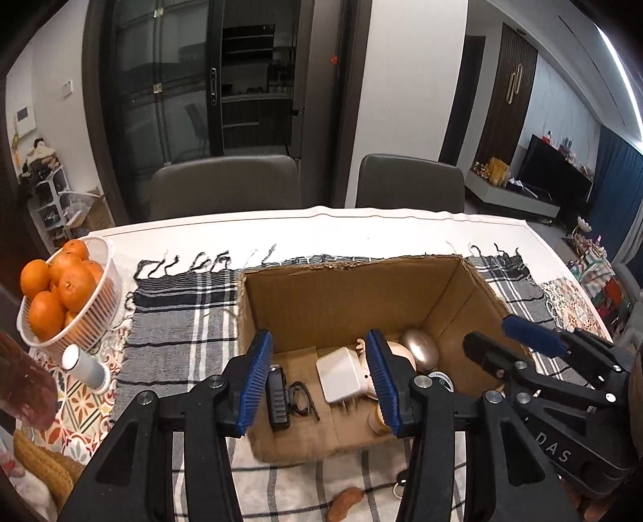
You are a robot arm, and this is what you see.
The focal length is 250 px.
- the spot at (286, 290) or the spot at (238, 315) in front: The spot at (238, 315)
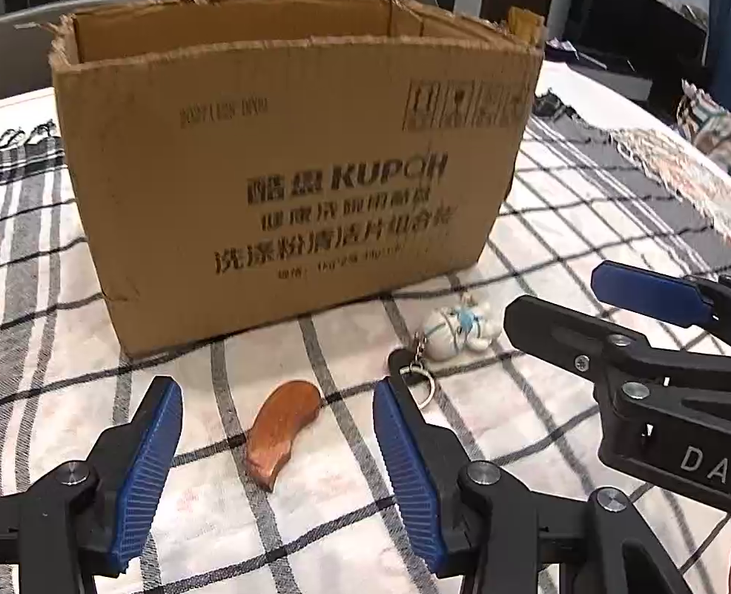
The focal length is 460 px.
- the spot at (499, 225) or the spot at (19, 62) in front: The spot at (499, 225)
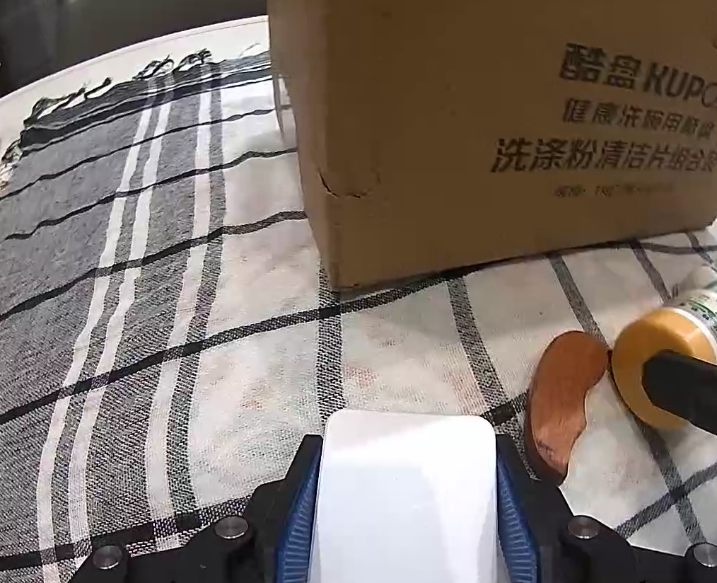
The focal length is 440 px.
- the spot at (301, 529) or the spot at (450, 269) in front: The spot at (301, 529)
